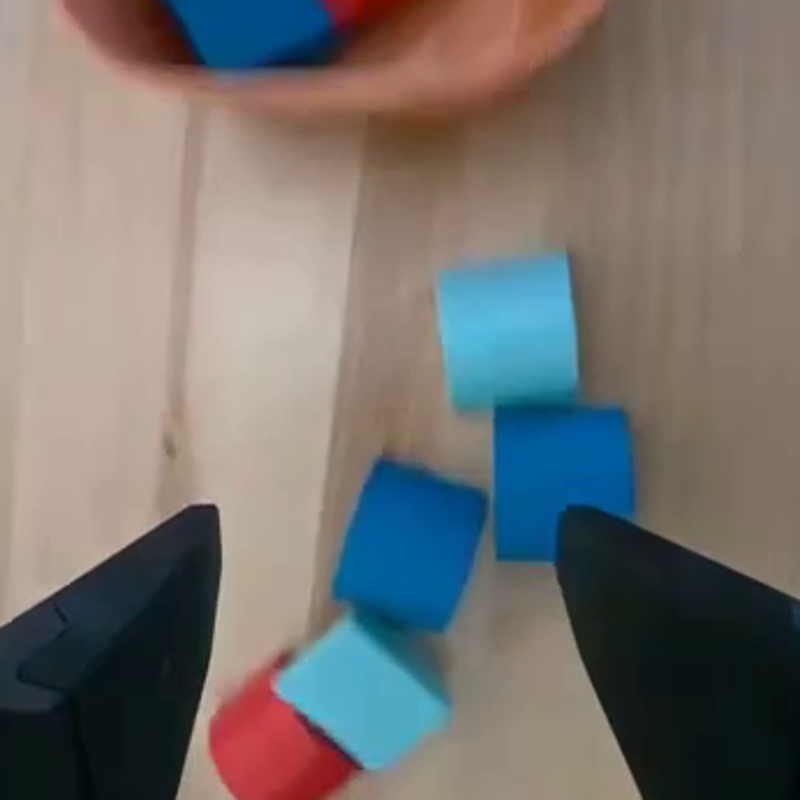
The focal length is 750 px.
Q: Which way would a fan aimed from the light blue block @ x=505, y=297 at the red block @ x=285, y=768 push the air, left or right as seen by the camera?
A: left
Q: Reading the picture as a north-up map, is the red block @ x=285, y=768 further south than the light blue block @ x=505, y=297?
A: yes
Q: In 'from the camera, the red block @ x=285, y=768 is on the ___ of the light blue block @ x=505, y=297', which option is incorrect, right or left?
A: right
